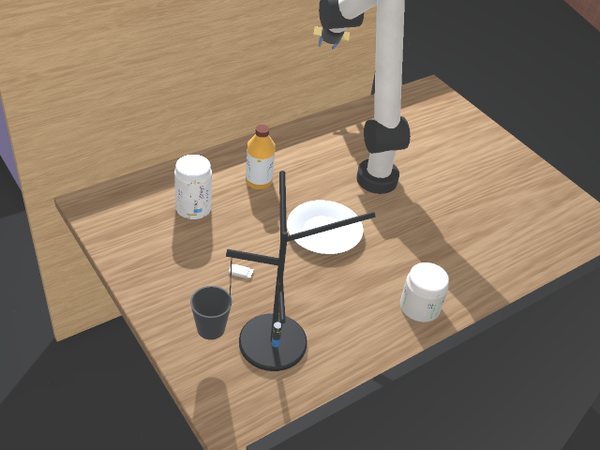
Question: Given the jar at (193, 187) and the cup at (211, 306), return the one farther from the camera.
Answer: the jar

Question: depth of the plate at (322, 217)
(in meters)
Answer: 1.68 m

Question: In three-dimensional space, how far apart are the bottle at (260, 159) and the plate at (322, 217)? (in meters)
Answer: 0.19 m

